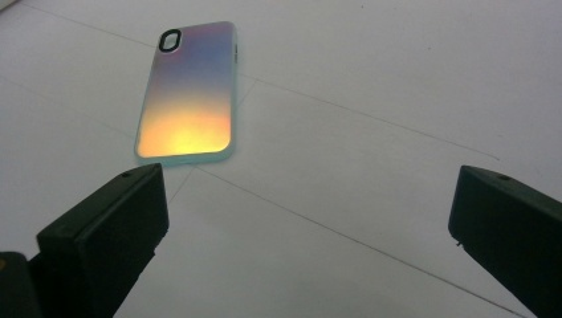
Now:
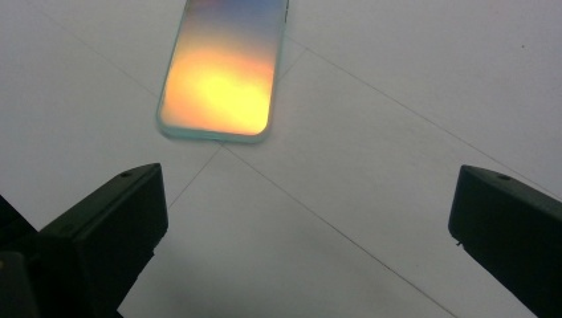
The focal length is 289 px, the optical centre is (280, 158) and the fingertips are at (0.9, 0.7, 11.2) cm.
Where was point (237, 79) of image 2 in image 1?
[200, 111]
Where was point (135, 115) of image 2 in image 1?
[116, 155]
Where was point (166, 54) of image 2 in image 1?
[139, 104]
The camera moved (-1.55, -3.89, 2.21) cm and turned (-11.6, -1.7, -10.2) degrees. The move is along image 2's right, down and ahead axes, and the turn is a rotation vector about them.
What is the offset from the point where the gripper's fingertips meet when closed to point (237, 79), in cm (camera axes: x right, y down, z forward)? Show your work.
Same point in image 1: (200, 111)
Lens distortion: small
Without the rotation = (200, 111) rotated by (11.6, 1.7, 10.2) degrees = (220, 35)
Disparity in y = 35 - 79 = -44 px
Pixels from centre = 35 - 158 = -123 px
Depth = (focal length × move down - pixels from centre × move ahead) / disparity = (289 × (-3.89) - (-123) × 2.21) / (-44) = (-1124.21 - (-271.83)) / (-44) = -852.38 / (-44) = 19.4 cm
Right of the camera = (x - centre x) × depth / focal length = (237 - 280) × 19.4 / 289 = -2.9 cm
Down from the camera = (y - centre y) × depth / focal length = (79 - 158) × 19.4 / 289 = -5.3 cm
From the fingertips = (right, down, depth) - fingertips = (-2.9, -5.3, 19.4) - (0.9, 0.7, 11.2) = (-3.8, -6.0, 8.2) cm
Is that point where the fingertips would close? no
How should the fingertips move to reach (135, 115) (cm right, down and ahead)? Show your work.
Same point in image 1: (116, 155)
Lens distortion: small
Without the rotation = (116, 155) rotated by (11.6, 1.7, 10.2) degrees = (130, 67)
Disparity in y = 67 - 115 = -48 px
Pixels from centre = 67 - 158 = -91 px
Depth = (focal length × move down - pixels from centre × move ahead) / disparity = (289 × (-3.89) - (-91) × 2.21) / (-48) = (-1124.21 - (-201.11)) / (-48) = -923.1 / (-48) = 19.2 cm
Right of the camera = (x - centre x) × depth / focal length = (135 - 280) × 19.2 / 289 = -9.6 cm
Down from the camera = (y - centre y) × depth / focal length = (115 - 158) × 19.2 / 289 = -2.9 cm
From the fingertips = (right, down, depth) - fingertips = (-9.6, -2.9, 19.2) - (0.9, 0.7, 11.2) = (-10.5, -3.6, 8.0) cm
Is that point where the fingertips would close? no
